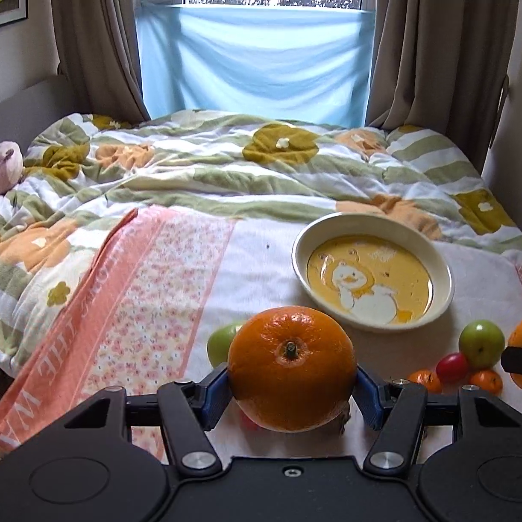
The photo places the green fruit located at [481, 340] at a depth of 28.7 cm.
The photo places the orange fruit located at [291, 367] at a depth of 11.8 cm.
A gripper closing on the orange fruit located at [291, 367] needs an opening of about 5.3 cm.
